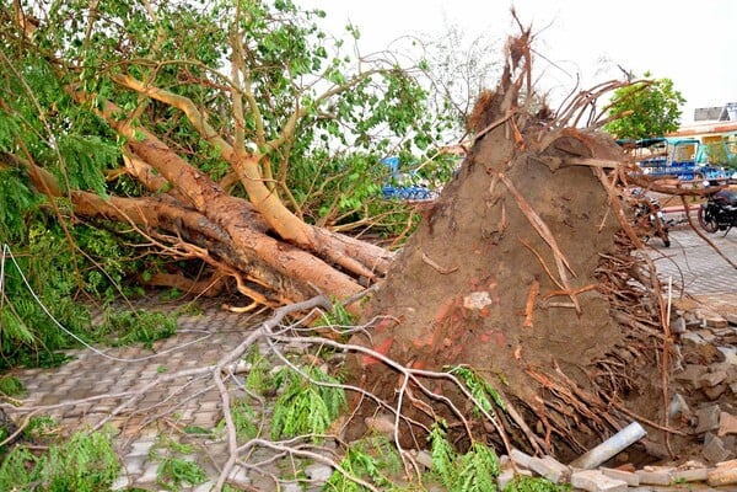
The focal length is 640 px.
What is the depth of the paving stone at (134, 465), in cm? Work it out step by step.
Endpoints: (124, 462), (147, 462)
True size: about 12.8 cm
Apparent size = 147 - 124 = 23 px
Distance = focal length * true size / apparent size = 640 * 12.8 / 23 = 356.2 cm
